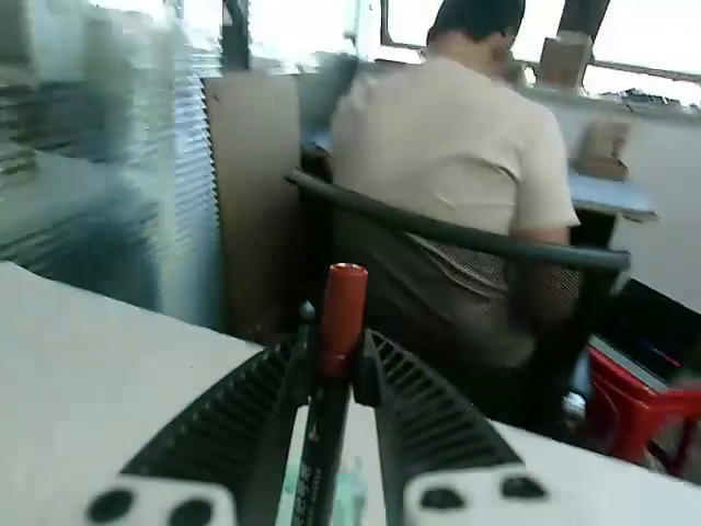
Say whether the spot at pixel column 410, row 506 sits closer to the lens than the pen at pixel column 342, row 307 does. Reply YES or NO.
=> YES
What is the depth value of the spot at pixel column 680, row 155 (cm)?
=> 179.6 centimetres, roughly.
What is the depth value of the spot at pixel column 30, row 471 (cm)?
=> It's about 43.6 centimetres away.
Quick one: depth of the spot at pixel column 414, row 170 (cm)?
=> Estimated at 80.2 centimetres.
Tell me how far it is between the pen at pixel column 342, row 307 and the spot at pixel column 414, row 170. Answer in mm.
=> It comes to 695 millimetres.
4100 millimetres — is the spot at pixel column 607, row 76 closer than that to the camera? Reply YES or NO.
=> YES
